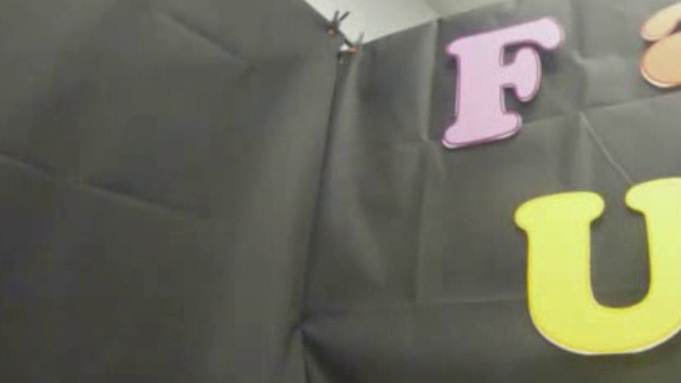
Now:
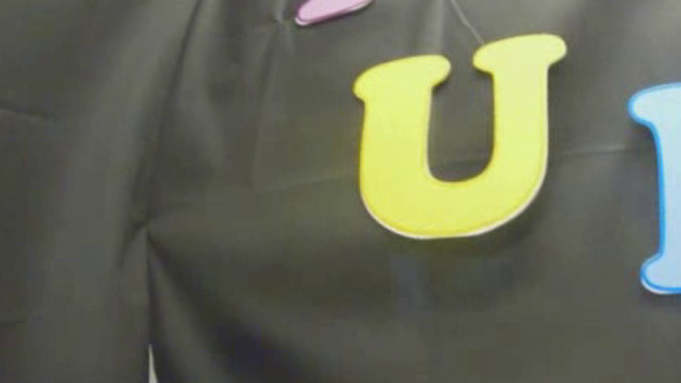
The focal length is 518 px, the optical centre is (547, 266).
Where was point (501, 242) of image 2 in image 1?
[655, 355]
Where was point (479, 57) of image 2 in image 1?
[630, 197]
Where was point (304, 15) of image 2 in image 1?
[451, 138]
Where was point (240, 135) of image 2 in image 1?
[398, 248]
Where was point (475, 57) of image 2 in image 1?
[627, 196]
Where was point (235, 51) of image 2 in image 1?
[381, 165]
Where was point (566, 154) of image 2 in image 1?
out of view
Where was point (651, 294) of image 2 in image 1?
out of view
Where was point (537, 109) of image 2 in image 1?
out of view
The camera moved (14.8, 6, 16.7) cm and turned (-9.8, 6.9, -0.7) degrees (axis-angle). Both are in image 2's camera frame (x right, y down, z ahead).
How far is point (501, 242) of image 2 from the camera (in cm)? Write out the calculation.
In image 1: (655, 355)
Lens distortion: too large to triangulate
Depth ≈ 73.5 cm
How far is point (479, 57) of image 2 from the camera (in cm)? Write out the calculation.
In image 1: (630, 197)
Lens distortion: too large to triangulate
Depth ≈ 75.3 cm
